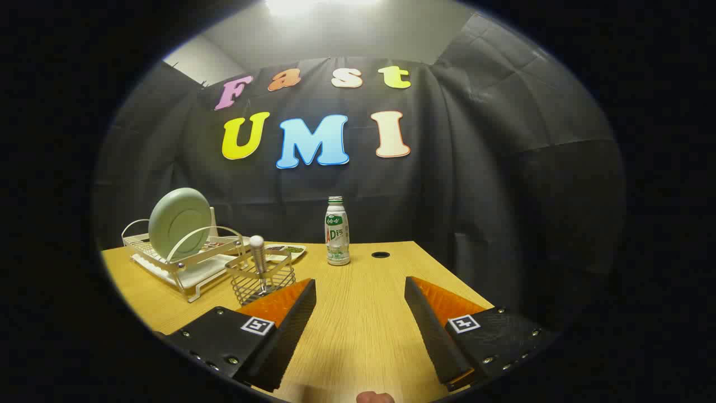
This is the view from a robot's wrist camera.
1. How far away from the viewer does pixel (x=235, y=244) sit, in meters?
0.364 m
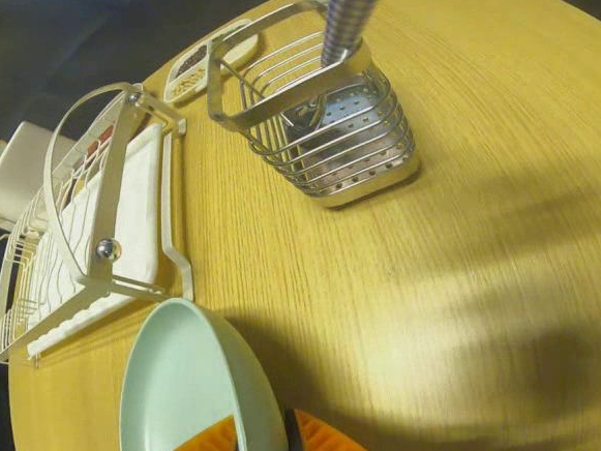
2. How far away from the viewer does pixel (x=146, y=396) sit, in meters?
0.196 m
